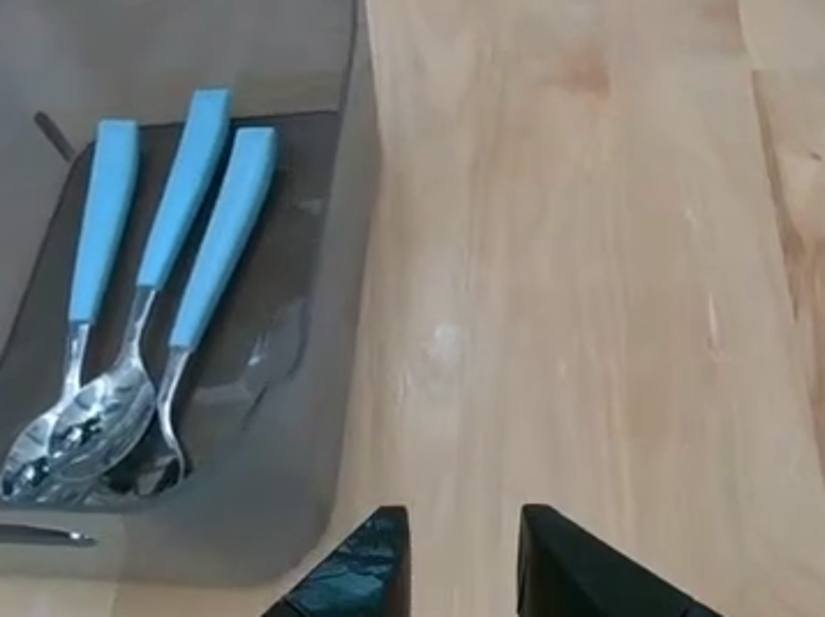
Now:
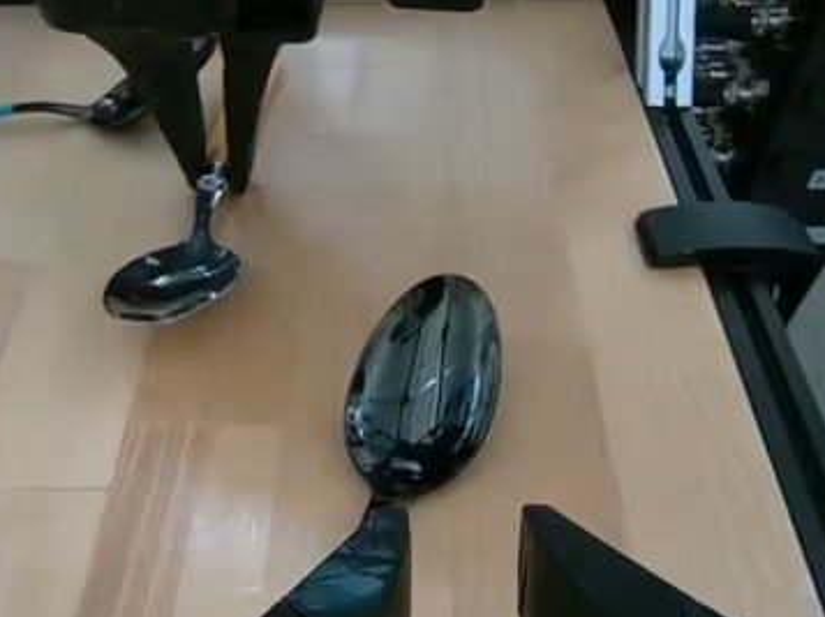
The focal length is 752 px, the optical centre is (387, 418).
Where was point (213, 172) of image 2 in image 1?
out of view
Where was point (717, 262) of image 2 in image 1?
out of view
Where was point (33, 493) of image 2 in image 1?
out of view
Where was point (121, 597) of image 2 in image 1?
out of view
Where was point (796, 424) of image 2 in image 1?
out of view
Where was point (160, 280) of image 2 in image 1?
out of view
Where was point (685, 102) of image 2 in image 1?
out of view
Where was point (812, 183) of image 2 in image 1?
out of view
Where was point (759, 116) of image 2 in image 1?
out of view
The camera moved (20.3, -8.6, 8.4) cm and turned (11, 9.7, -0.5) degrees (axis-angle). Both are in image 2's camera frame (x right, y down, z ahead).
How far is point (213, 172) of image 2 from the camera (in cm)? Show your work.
Match in image 1: out of view, so can't triangulate
Estimated depth ≈ 28.9 cm
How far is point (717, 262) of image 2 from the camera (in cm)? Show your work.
Match in image 1: out of view, so can't triangulate
Estimated depth ≈ 25.4 cm
